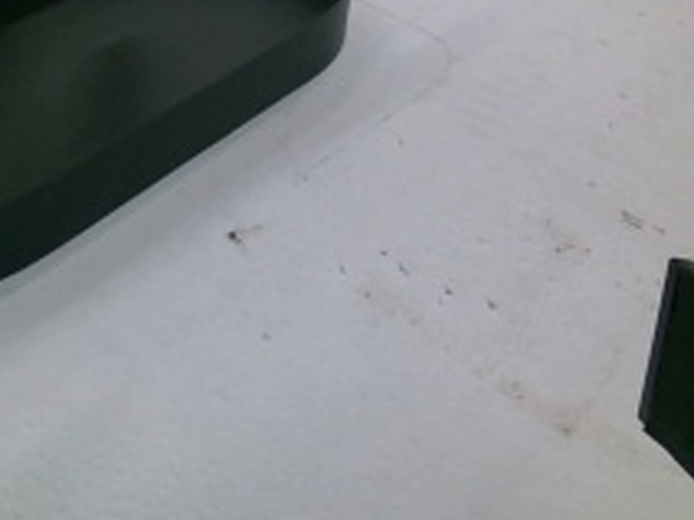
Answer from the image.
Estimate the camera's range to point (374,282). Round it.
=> about 0.24 meters
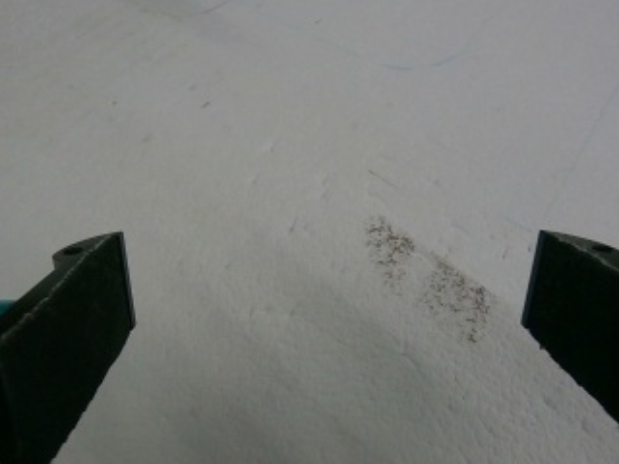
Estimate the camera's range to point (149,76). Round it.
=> about 0.20 meters
